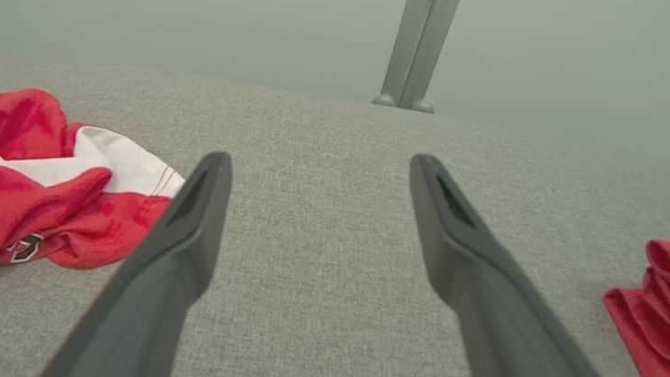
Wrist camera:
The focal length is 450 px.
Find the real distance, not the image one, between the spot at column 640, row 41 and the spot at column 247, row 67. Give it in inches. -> They're about 24.7 inches apart.
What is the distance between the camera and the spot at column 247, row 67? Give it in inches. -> The spot at column 247, row 67 sits about 27.7 inches away.
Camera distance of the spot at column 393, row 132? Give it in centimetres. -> About 37.9 centimetres.
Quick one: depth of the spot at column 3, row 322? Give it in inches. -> About 7.1 inches from the camera.
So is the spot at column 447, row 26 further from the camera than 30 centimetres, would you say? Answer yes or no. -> yes
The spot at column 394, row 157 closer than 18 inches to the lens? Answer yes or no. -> yes
